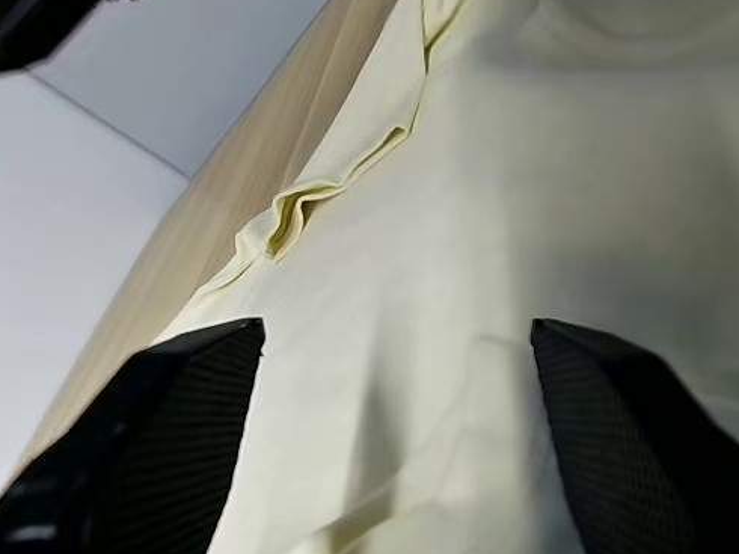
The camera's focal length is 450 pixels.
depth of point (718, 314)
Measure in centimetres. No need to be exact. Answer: It's roughly 10 cm from the lens.
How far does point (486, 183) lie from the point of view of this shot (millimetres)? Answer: About 181 mm from the camera.
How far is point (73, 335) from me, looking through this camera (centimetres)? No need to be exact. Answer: I'd say 73 cm.
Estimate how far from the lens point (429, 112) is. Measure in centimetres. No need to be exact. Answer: The depth is 26 cm.
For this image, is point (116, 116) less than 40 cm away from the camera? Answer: No
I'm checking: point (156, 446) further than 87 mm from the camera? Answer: No
